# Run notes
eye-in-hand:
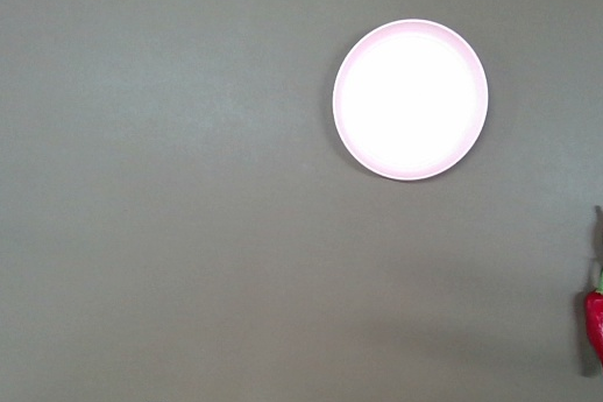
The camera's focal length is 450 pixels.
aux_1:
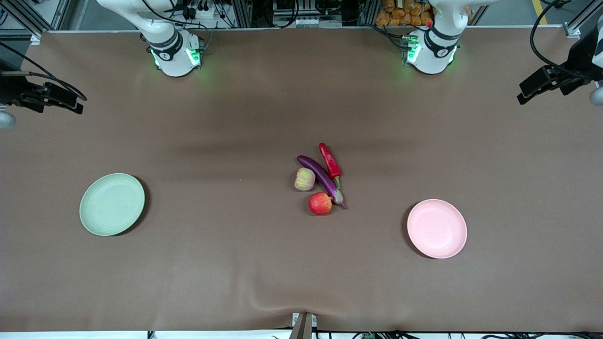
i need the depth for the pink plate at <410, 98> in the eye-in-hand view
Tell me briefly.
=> The depth is 59.3 cm.
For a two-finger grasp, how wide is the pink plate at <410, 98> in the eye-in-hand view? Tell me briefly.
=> Close to 20.0 cm.
